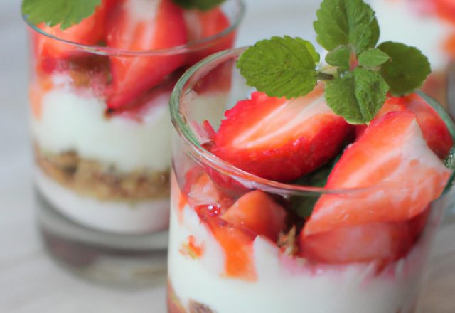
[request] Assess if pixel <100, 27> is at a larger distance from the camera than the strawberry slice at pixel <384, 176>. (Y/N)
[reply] Y.
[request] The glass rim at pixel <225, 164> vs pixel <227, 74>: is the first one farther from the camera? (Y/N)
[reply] N.
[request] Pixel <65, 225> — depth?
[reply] 26.9 cm.
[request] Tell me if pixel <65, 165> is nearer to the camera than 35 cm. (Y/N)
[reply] Y.
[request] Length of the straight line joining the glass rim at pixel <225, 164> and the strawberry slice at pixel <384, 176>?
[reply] 3.7 cm.
